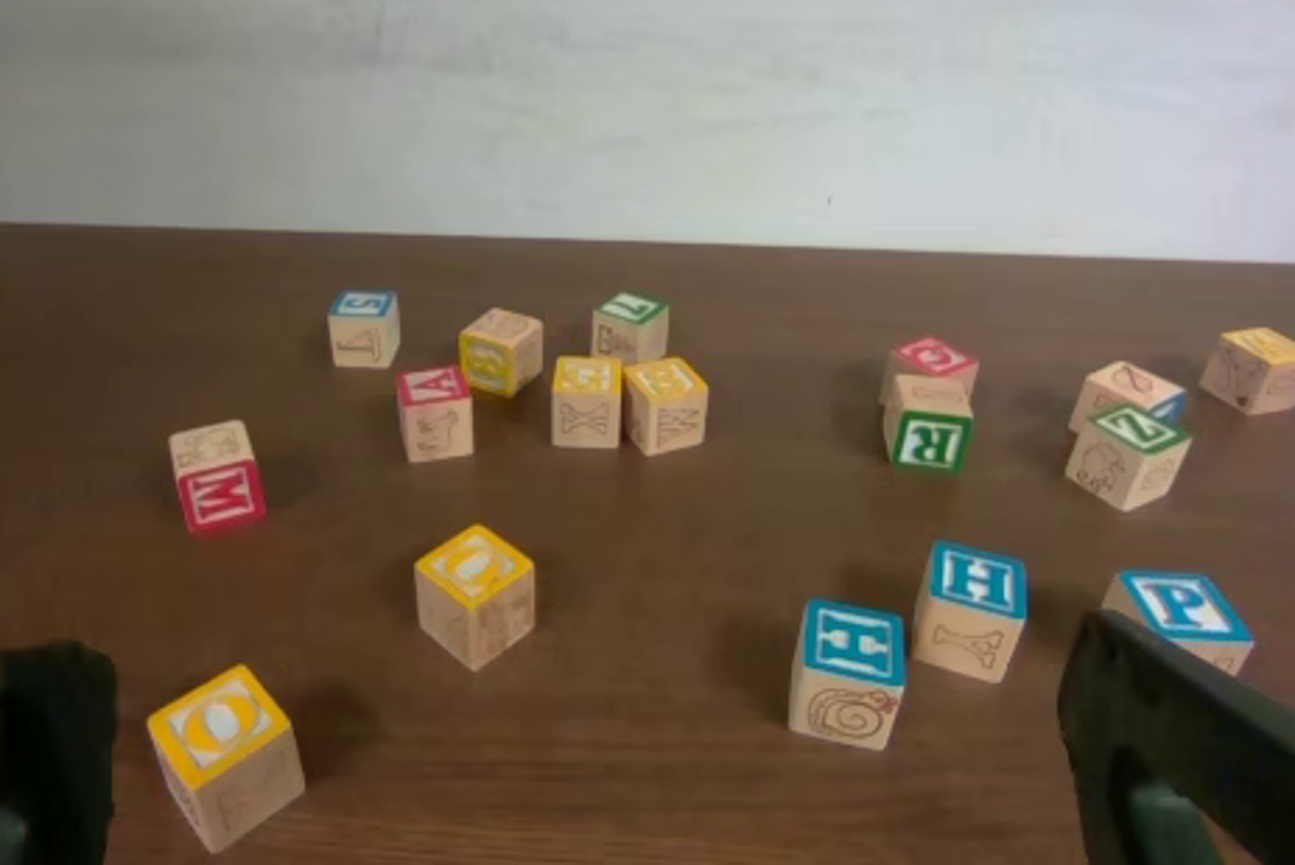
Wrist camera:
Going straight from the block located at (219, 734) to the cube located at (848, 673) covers 181mm.
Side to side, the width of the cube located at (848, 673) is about 32mm.
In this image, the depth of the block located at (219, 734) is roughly 248mm.
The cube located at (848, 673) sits 269mm from the camera.
